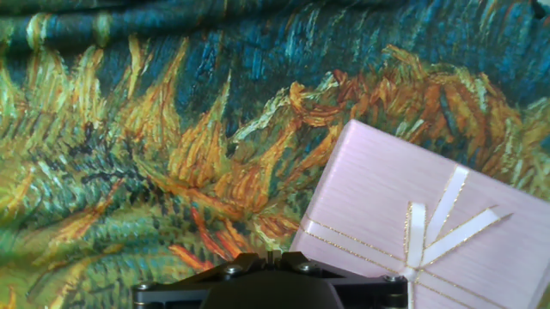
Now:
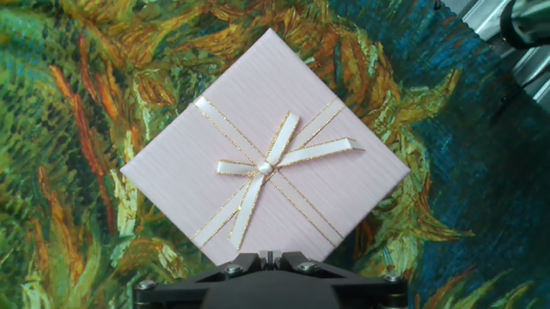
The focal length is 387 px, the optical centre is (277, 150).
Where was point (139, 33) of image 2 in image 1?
[246, 179]
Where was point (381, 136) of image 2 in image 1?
[514, 169]
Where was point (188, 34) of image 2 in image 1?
[294, 159]
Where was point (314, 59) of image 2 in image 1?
[422, 121]
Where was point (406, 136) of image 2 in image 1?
[539, 157]
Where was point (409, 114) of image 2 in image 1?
[535, 134]
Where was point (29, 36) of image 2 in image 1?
[142, 233]
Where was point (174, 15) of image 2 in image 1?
[270, 143]
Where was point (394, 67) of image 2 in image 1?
[505, 92]
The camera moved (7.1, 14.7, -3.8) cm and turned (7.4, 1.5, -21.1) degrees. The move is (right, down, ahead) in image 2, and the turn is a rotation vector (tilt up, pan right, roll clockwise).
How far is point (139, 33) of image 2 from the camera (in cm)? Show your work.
Same point in image 1: (246, 179)
Lens distortion: small
Corrected for the turn = (246, 179) rotated by (-7.4, -1.5, 21.1) degrees = (218, 214)
Parallax in y = 214 - 33 = 181 px
Pixels from centre = 214 - 150 = 64 px
Depth = (focal length · move down - pixels from centre · move ahead) / parallax = (387 · 14.7 - 64 · (-3.8)) / 181 = (5688.9 - (-243.2)) / 181 = 5932.1 / 181 = 32.8 cm
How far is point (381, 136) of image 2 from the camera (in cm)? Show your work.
Same point in image 1: (514, 169)
Lens distortion: small
Corrected for the turn = (514, 169) rotated by (-7.4, -1.5, 21.1) degrees = (475, 302)
Parallax in y = 302 - 136 = 166 px
Pixels from centre = 302 - 150 = 152 px
Depth = (focal length · move down - pixels from centre · move ahead) / parallax = (387 · 14.7 - 152 · (-3.8)) / 166 = (5688.9 - (-577.6)) / 166 = 6266.5 / 166 = 37.8 cm
